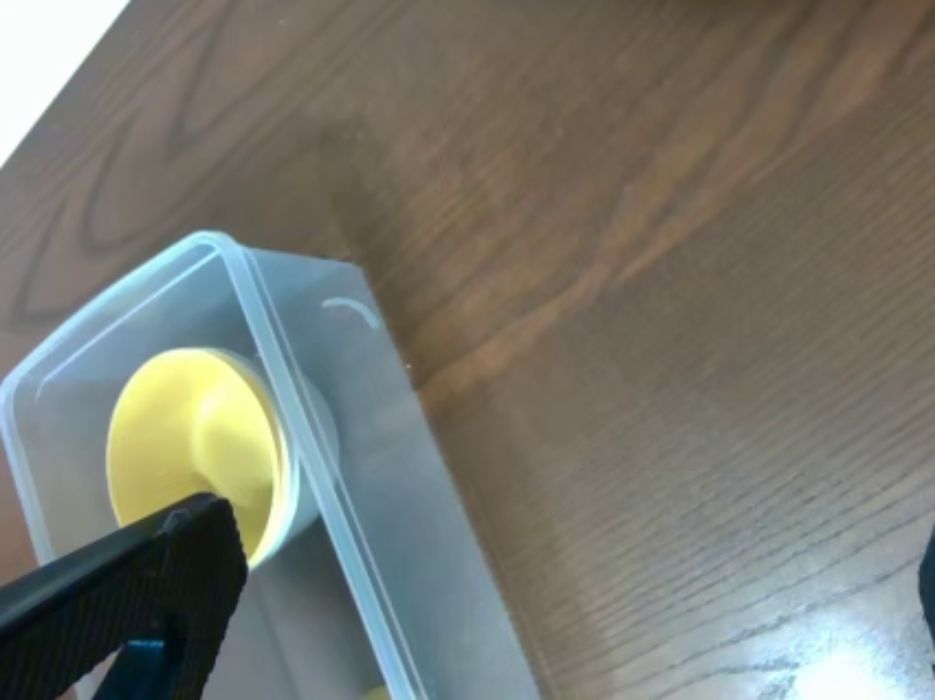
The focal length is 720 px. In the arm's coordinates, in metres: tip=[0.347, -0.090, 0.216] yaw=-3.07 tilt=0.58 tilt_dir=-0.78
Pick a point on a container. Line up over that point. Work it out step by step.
Container: at (370, 610)
Spot straight below the gripper: (786, 384)
Error right in the picture: about -0.143 m
Error up in the picture: about -0.086 m
Picture right, in the arm's axes = (cos(yaw), sin(yaw)) = (cos(-3.07), sin(-3.07)) = (-0.997, -0.072)
Picture up, in the arm's axes = (-sin(yaw), cos(yaw)) = (0.072, -0.997)
Move = error right * picture right + error up * picture up = -0.143 * (-0.997, -0.072) + (-0.086) * (0.072, -0.997) = (0.136, 0.096) m
Goal = tip + move = (0.347, -0.090) + (0.136, 0.096) = (0.483, 0.006) m
Distance to move = sqrt(0.136^2 + 0.096^2) = 0.166 m
Lined up before moving (within 0.02 m)? 0.166 >= 0.02, so no
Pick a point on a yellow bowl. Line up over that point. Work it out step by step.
Yellow bowl: at (194, 425)
Spot straight below the gripper: (786, 384)
Error right in the picture: about -0.286 m
Error up in the picture: about -0.032 m
Picture right, in the arm's axes = (cos(yaw), sin(yaw)) = (cos(-3.07), sin(-3.07)) = (-0.997, -0.072)
Picture up, in the arm's axes = (-sin(yaw), cos(yaw)) = (0.072, -0.997)
Move = error right * picture right + error up * picture up = -0.286 * (-0.997, -0.072) + (-0.032) * (0.072, -0.997) = (0.283, 0.052) m
Goal = tip + move = (0.347, -0.090) + (0.283, 0.052) = (0.630, -0.038) m
Distance to move = sqrt(0.283^2 + 0.052^2) = 0.288 m
Lined up before moving (within 0.02 m)? 0.288 >= 0.02, so no
